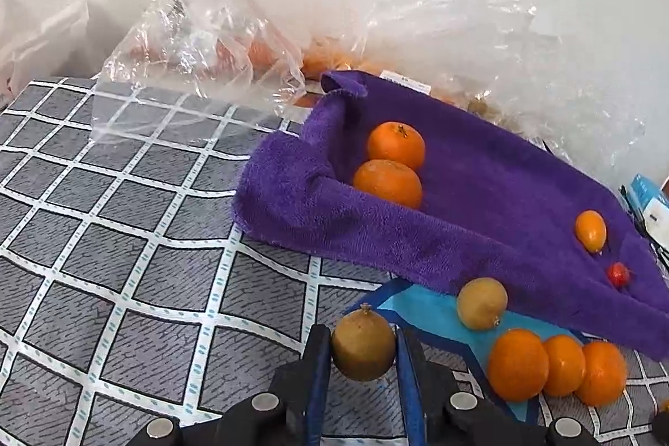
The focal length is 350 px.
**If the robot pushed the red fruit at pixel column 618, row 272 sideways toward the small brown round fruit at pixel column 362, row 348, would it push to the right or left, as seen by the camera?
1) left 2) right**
1)

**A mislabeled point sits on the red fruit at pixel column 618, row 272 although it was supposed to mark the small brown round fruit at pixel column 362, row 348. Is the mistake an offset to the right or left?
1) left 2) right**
2)

